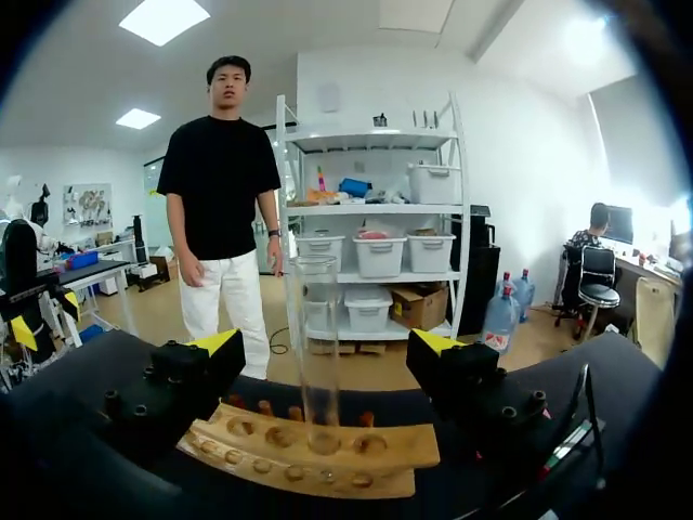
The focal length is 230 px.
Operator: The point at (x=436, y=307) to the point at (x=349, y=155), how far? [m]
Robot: 1.32
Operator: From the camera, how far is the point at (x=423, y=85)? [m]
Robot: 1.46
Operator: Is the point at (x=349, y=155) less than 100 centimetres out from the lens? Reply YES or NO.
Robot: NO
